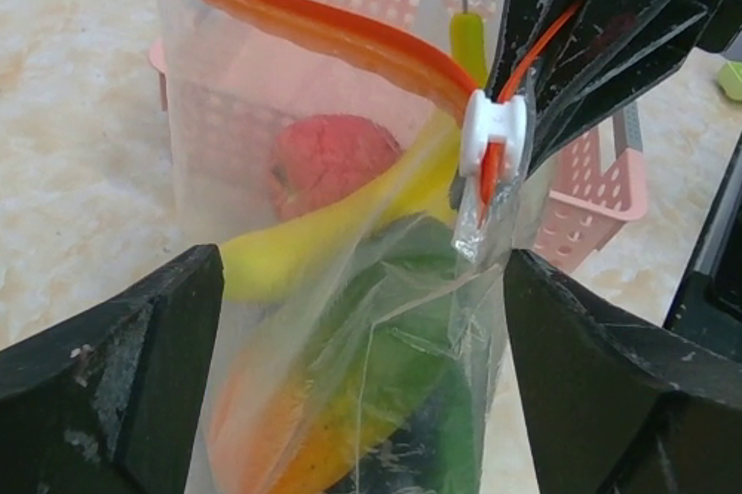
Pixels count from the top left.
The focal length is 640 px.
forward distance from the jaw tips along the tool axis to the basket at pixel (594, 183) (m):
0.19
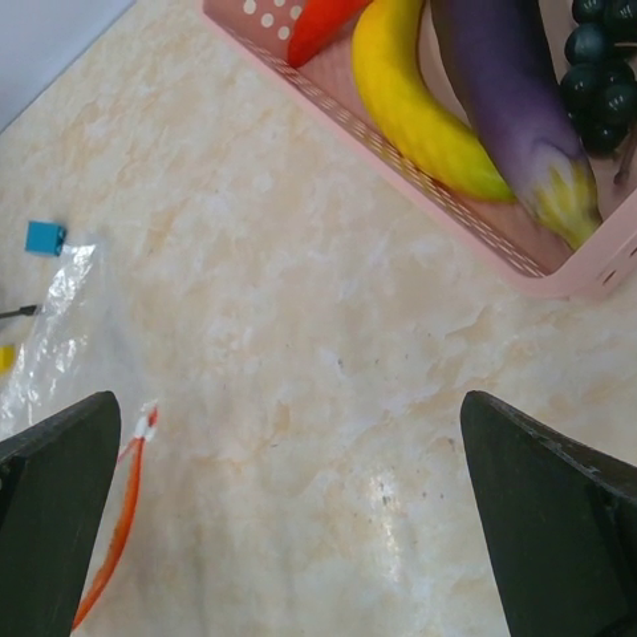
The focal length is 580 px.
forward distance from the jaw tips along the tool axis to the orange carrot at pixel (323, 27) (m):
0.29
